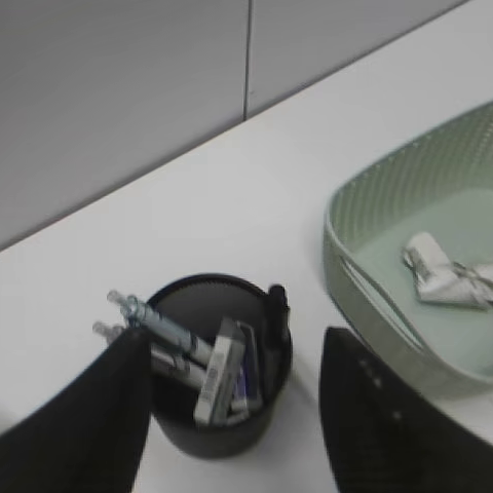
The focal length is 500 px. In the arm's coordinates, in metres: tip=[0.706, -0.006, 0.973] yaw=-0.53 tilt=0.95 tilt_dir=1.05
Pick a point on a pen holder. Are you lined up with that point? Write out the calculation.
Pen holder: at (212, 443)
Spot straight below the gripper: (233, 487)
Offset right in the picture: about -0.011 m
Offset up in the picture: about 0.010 m
Picture right, in the arm's axes = (cos(yaw), sin(yaw)) = (cos(-0.53), sin(-0.53)) = (0.863, -0.506)
Picture up, in the arm's axes = (-sin(yaw), cos(yaw)) = (0.506, 0.863)
Move = offset right * picture right + offset up * picture up = -0.011 * (0.863, -0.506) + 0.010 * (0.506, 0.863) = (-0.004, 0.014) m
Goal = tip + move = (0.706, -0.006) + (-0.004, 0.014) = (0.702, 0.008) m
Length of the move = sqrt((-0.004)^2 + 0.014^2) = 0.015 m
Lined up (within 0.02 m)? 0.015 < 0.02, so yes
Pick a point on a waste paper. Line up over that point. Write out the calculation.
Waste paper: at (470, 278)
Spot straight below the gripper: (233, 487)
Offset right in the picture: about 0.162 m
Offset up in the picture: about 0.127 m
Picture right, in the arm's axes = (cos(yaw), sin(yaw)) = (cos(-0.53), sin(-0.53)) = (0.863, -0.506)
Picture up, in the arm's axes = (-sin(yaw), cos(yaw)) = (0.506, 0.863)
Move = offset right * picture right + offset up * picture up = 0.162 * (0.863, -0.506) + 0.127 * (0.506, 0.863) = (0.204, 0.028) m
Goal = tip + move = (0.706, -0.006) + (0.204, 0.028) = (0.910, 0.022) m
Length of the move = sqrt(0.204^2 + 0.028^2) = 0.206 m
Lined up to begin with (within 0.02 m)? 0.206 >= 0.02, so no
